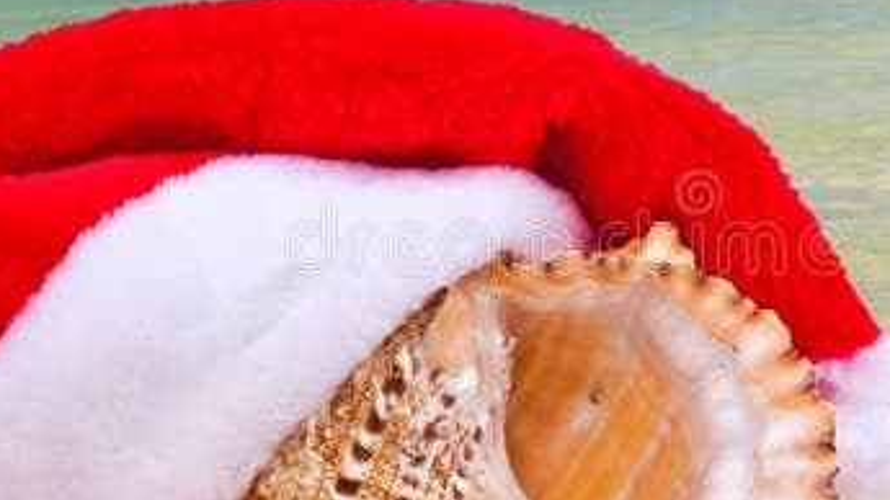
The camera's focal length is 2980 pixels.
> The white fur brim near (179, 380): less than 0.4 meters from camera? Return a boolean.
False
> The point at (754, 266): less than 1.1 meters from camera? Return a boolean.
True
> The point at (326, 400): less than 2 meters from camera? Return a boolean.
True
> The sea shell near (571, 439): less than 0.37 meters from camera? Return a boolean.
False
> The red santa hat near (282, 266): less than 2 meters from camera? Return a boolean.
True
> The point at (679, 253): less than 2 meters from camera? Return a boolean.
True
